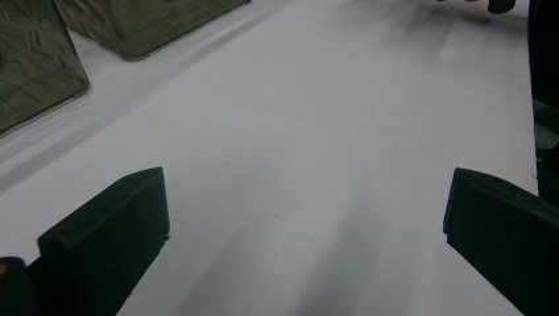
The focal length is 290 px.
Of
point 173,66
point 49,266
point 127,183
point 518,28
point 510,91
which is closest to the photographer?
point 49,266

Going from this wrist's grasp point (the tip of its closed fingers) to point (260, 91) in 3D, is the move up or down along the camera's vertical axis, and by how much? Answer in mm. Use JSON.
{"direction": "up", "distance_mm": 53}

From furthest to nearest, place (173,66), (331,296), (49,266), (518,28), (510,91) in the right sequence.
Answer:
(518,28), (510,91), (173,66), (331,296), (49,266)

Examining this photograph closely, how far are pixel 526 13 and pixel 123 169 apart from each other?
0.493 metres

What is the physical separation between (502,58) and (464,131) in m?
0.143

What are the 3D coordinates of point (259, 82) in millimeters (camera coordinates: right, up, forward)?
(-15, 54, 203)

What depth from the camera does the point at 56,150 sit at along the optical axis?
146 millimetres

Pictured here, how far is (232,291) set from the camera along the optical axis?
0.116m

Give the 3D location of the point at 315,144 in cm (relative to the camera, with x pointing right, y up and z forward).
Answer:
(2.2, 0.8, 17.4)

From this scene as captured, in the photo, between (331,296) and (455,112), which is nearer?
(331,296)

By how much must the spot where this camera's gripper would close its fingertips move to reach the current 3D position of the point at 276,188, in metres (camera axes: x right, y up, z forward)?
(-0.011, -0.009, 0.037)

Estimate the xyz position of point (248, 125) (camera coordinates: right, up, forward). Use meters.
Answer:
(-0.019, 0.020, 0.176)

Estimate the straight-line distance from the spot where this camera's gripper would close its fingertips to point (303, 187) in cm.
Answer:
4.1

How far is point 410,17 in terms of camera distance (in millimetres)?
312

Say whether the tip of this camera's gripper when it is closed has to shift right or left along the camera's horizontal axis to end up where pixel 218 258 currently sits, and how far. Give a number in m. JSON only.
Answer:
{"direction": "left", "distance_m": 0.036}

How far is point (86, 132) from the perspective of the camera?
0.155 m

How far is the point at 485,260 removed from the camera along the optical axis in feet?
0.244

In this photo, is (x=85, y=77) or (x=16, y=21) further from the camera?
(x=85, y=77)

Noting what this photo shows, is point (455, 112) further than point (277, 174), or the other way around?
point (455, 112)

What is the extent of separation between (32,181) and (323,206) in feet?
0.461

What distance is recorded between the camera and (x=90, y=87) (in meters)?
0.177

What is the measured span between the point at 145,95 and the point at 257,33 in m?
0.114

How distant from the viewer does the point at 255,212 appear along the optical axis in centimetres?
14.0

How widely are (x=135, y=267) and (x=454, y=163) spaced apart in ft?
0.605

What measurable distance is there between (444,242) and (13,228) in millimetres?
197

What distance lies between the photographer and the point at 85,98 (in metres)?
0.171

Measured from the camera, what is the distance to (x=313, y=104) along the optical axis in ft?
0.646
